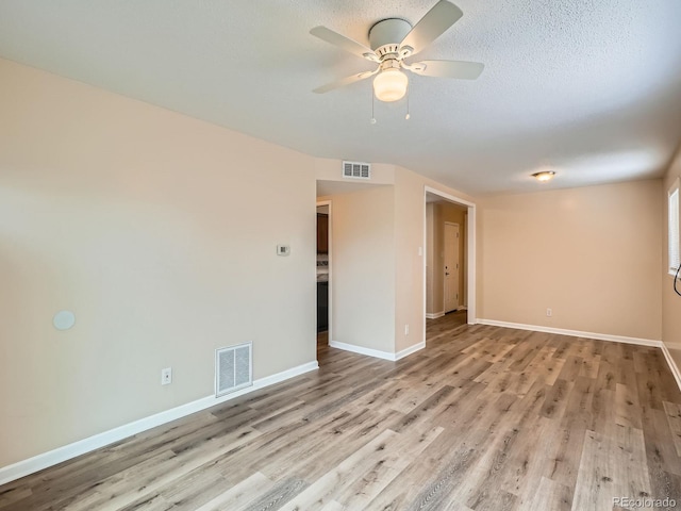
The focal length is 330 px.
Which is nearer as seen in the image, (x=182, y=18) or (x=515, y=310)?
(x=182, y=18)

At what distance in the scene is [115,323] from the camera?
7.66 ft

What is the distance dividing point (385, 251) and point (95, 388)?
10.2 feet

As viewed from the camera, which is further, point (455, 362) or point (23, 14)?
point (455, 362)

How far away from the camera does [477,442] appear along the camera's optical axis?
2.31 meters

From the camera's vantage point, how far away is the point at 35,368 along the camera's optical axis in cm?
202

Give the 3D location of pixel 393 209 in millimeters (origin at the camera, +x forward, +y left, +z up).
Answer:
(4109, -657, 577)

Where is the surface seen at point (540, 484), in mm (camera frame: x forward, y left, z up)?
(1873, -1134, -1303)

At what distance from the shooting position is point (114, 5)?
4.86 ft

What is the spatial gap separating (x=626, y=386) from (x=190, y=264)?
4291 mm

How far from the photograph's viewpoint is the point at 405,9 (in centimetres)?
150

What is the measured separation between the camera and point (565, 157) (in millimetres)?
3668

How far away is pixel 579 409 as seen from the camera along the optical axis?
9.20 ft

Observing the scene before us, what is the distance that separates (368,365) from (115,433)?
8.20 ft

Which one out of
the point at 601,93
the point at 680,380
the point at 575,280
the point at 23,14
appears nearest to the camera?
the point at 23,14

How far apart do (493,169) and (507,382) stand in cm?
256

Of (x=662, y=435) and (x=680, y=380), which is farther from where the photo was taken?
(x=680, y=380)

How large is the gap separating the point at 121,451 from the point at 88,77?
2.46m

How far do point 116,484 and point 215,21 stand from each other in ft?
8.35

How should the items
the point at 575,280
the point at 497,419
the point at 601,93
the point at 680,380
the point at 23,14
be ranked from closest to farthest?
the point at 23,14 < the point at 601,93 < the point at 497,419 < the point at 680,380 < the point at 575,280

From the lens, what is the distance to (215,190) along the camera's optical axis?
2.89 meters

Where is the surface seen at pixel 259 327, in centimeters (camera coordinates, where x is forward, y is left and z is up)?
(325, 80, -71)

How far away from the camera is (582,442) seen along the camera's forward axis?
230cm
